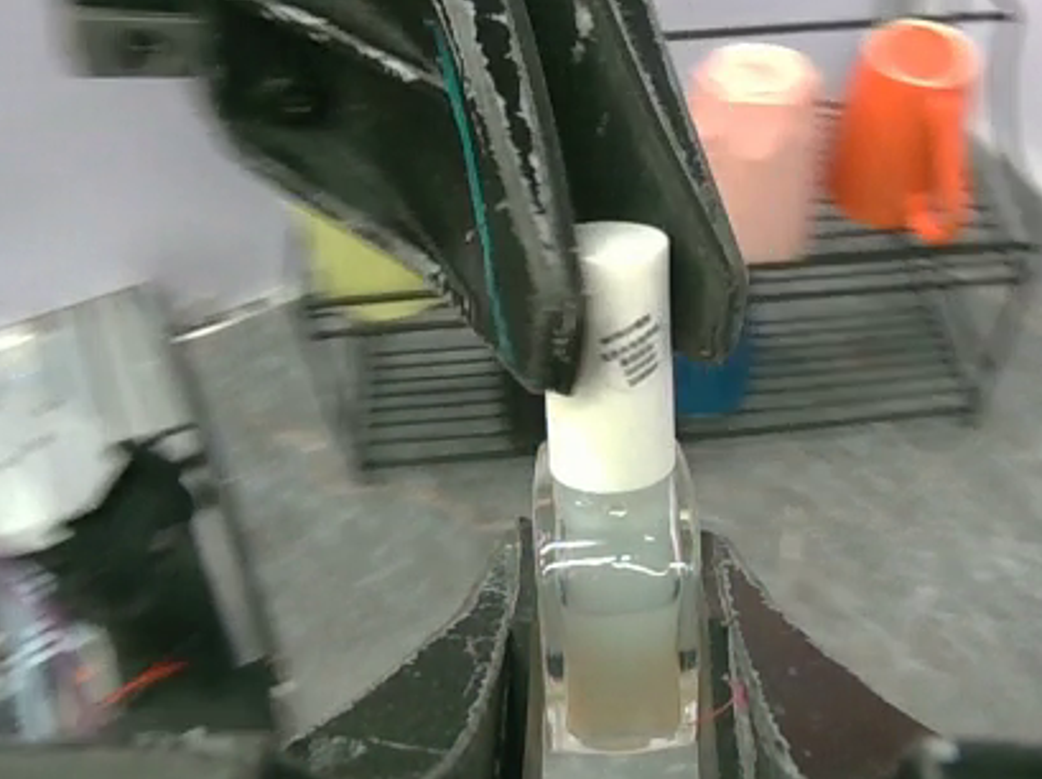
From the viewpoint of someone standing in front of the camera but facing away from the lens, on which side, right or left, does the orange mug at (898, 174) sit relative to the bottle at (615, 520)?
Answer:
right
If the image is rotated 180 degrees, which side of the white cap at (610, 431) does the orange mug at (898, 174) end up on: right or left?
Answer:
left
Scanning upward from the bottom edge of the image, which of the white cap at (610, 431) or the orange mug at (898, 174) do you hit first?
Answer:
the white cap
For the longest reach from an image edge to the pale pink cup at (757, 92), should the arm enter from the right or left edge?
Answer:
left
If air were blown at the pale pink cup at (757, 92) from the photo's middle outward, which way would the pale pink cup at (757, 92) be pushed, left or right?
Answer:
right
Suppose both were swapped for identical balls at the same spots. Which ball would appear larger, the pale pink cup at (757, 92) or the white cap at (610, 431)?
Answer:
the white cap
